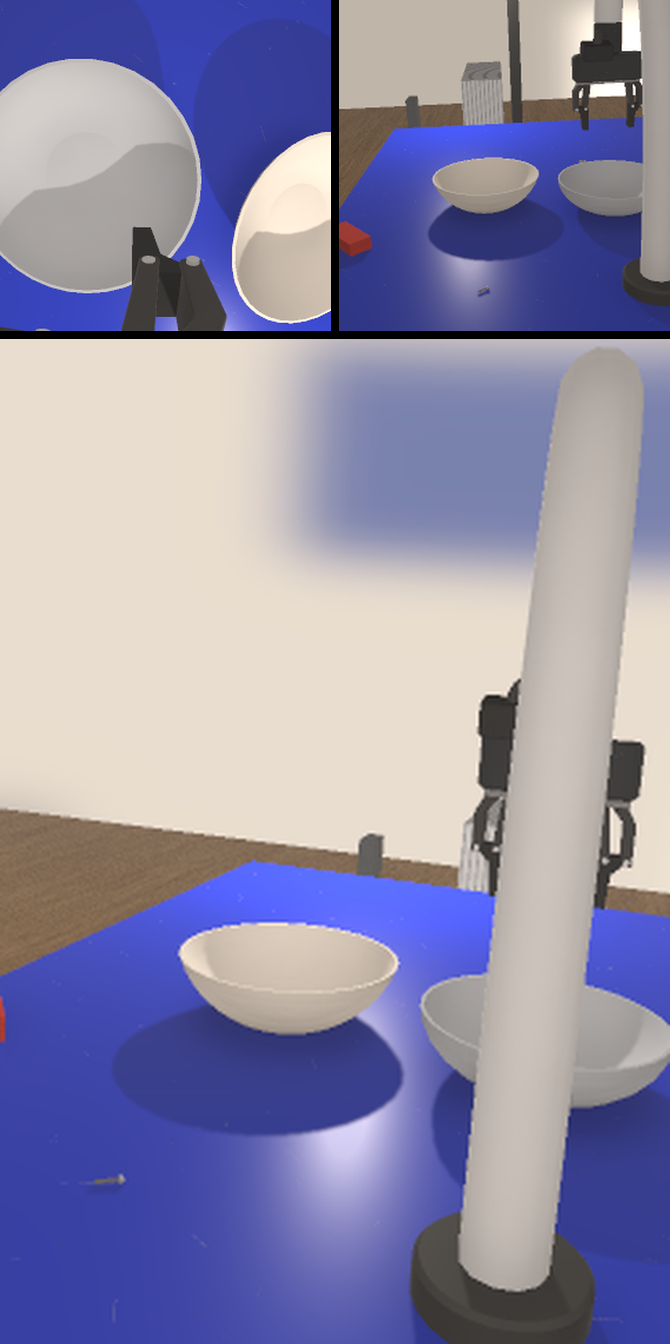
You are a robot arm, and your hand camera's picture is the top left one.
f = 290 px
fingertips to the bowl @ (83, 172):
13.9 cm
